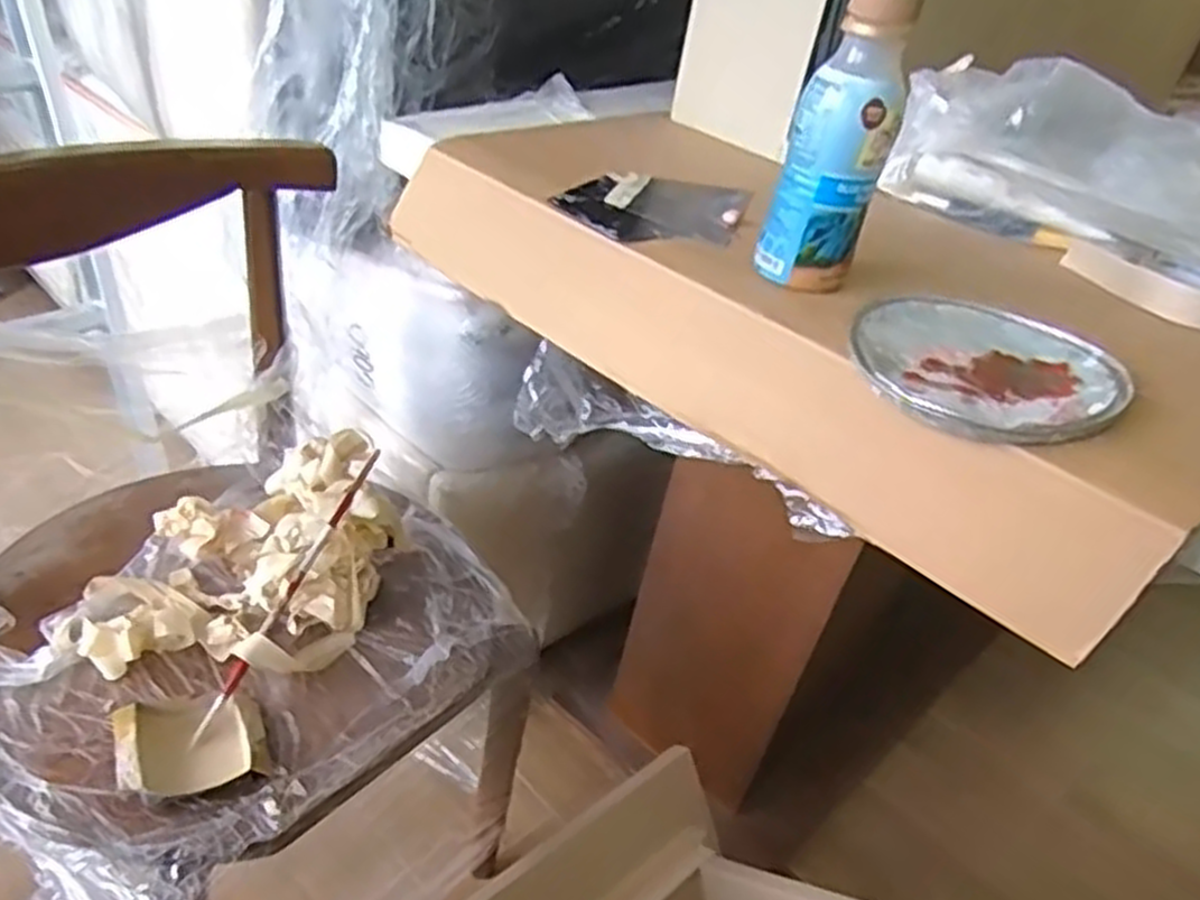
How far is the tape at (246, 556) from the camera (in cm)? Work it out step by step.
Endpoints: (55, 652), (383, 498)
Real size: about 31.3 cm
Size in pixels = sqrt((383 - 55)^2 + (652 - 498)^2) = 362 px
Focal length: about 890 px
Distance = focal length * real size / size in pixels = 890 * 31.3 / 362 = 77.0 cm
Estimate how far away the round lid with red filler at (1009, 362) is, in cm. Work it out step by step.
Endpoints: (849, 335), (1125, 410)
Real size: about 17.1 cm
Size in pixels = sqrt((1125 - 849)^2 + (410 - 335)^2) = 286 px
Distance = focal length * real size / size in pixels = 890 * 17.1 / 286 = 53.2 cm
